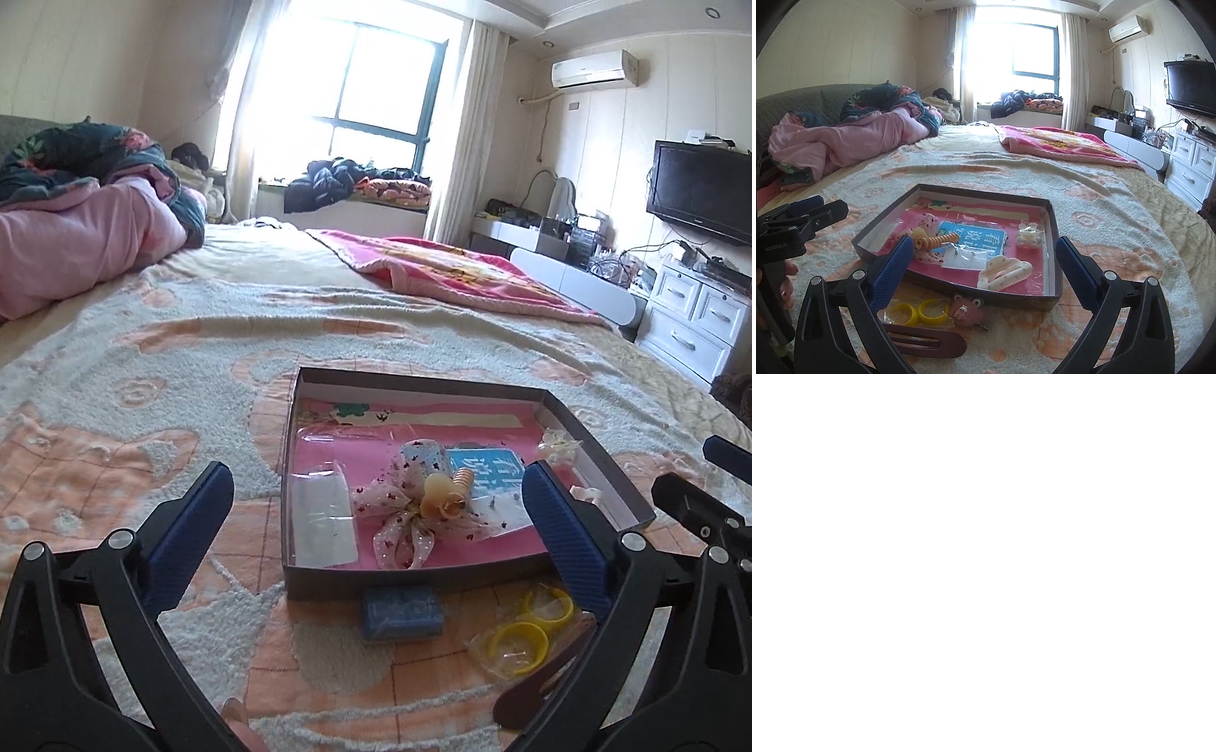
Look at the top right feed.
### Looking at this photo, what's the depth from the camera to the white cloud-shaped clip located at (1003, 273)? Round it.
20 centimetres

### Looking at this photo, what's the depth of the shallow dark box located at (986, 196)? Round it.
38 centimetres

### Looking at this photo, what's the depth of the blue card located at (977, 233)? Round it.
30 centimetres

